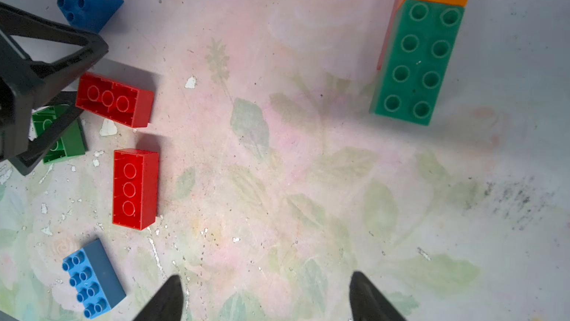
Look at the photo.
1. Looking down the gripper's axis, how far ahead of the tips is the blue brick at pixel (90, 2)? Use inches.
7.2 in
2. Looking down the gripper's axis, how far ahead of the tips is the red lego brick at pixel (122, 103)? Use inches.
5.8 in
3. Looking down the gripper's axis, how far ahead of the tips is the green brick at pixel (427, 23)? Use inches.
3.8 in
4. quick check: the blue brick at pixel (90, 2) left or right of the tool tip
left
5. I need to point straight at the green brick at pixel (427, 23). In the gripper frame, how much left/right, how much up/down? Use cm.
9.6 cm to the right / 8.0 cm up
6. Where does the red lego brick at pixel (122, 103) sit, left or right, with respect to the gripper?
left
